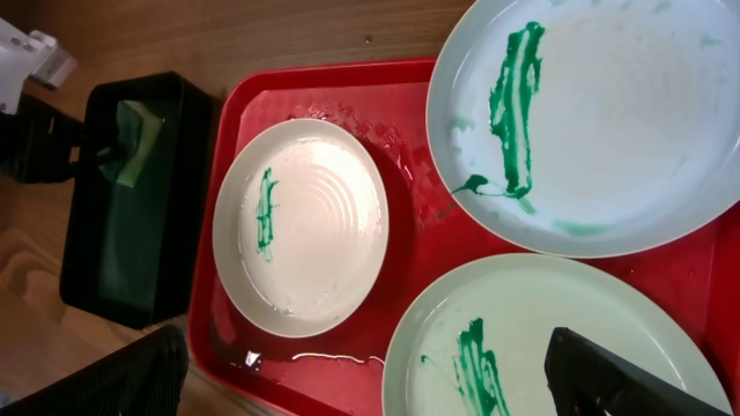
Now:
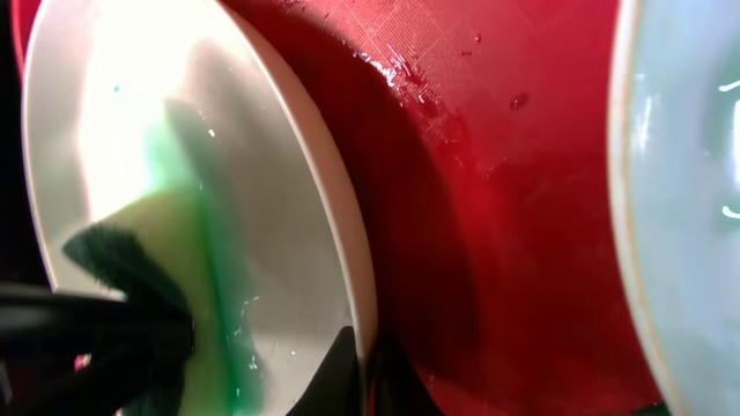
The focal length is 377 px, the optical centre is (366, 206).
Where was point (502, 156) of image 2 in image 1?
[413, 145]
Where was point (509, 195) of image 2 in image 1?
[415, 155]
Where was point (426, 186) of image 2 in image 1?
[393, 156]
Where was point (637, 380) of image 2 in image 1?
[445, 197]
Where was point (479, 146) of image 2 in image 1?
[408, 143]
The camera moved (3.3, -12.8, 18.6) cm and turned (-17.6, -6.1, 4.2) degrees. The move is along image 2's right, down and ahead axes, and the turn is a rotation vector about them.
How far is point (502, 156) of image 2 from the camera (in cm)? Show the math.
In image 1: (413, 145)
Lens distortion: small
Without the rotation = (413, 145) rotated by (17.6, 6.1, -4.2) degrees = (452, 7)
Parallax in y = 7 - 156 = -149 px
Pixels from centre = 7 - 206 = -199 px
Depth = (focal length × move down - pixels from centre × move ahead) / parallax = (377 × (-12.8) - (-199) × 18.6) / (-149) = (-4825.6 - (-3701.4)) / (-149) = -1124.2 / (-149) = 7.5 cm
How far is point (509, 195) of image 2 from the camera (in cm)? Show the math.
In image 1: (415, 155)
Lens distortion: small
Without the rotation = (415, 155) rotated by (17.6, 6.1, -4.2) degrees = (455, 20)
Parallax in y = 20 - 195 = -175 px
Pixels from centre = 20 - 206 = -186 px
Depth = (focal length × move down - pixels from centre × move ahead) / parallax = (377 × (-12.8) - (-186) × 18.6) / (-175) = (-4825.6 - (-3459.6)) / (-175) = -1366 / (-175) = 7.8 cm
